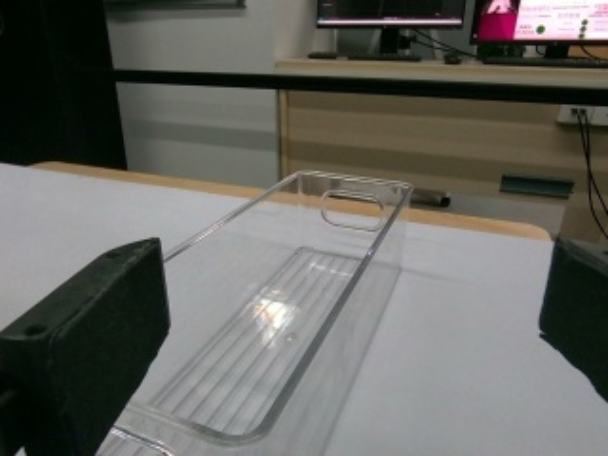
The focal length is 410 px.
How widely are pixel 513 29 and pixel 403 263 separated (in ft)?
5.09

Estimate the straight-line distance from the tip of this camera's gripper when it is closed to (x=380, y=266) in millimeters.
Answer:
136

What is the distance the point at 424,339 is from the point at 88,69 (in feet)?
5.21

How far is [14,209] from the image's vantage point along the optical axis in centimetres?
47.3

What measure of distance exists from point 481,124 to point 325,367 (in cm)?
134.9

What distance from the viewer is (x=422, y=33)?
1895mm

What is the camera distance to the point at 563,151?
1.26m

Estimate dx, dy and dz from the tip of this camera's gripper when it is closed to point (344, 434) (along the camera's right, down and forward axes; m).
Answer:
(0.007, 0.092, 0.084)

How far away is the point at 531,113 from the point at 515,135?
0.262 feet

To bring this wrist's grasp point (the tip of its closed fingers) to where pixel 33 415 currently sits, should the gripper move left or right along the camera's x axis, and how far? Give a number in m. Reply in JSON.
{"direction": "left", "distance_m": 0.051}

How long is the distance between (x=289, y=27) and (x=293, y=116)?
33.9 cm

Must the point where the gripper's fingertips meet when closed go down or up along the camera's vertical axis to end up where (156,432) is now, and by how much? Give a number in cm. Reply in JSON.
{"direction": "down", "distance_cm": 5.0}

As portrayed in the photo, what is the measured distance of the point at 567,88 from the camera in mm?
930

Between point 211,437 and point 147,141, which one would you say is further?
point 147,141

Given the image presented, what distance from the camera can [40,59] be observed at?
1451mm

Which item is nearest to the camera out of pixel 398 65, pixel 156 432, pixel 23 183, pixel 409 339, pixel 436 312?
pixel 156 432

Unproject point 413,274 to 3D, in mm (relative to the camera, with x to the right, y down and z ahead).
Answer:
(90, 38, 336)

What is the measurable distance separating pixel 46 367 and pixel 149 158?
1.93 m

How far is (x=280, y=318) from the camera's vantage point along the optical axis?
0.920 feet

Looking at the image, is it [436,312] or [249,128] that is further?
[249,128]

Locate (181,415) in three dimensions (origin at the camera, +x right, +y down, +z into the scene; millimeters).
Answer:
(-61, 93, 206)

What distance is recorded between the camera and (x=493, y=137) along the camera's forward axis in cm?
132.3

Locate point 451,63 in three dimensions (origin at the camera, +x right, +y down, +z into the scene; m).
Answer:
(0.490, -0.545, 1.346)

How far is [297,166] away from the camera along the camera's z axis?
1.64 metres

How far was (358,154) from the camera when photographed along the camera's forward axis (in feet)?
5.00

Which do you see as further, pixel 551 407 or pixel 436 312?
pixel 436 312

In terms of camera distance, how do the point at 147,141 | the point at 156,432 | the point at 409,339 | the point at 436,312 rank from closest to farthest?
the point at 156,432
the point at 409,339
the point at 436,312
the point at 147,141
